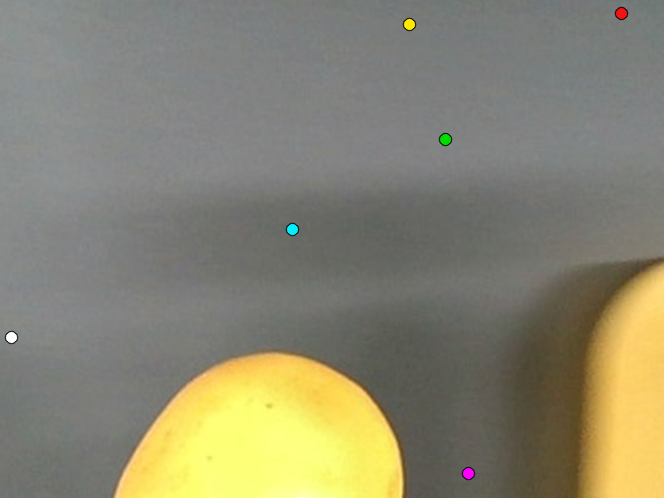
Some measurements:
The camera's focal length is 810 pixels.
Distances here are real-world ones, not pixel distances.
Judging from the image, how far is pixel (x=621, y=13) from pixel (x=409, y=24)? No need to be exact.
0.08 metres
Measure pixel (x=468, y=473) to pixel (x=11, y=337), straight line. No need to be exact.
0.17 metres
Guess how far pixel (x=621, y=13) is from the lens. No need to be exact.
0.29 metres
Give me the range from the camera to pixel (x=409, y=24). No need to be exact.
0.28 metres
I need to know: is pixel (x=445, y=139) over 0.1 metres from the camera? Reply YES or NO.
YES
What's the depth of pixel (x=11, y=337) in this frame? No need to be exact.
0.27 metres
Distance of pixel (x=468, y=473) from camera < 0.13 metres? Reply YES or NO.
NO
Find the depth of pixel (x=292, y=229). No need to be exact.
0.28 metres
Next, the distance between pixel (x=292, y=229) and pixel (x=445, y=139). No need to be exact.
0.06 metres
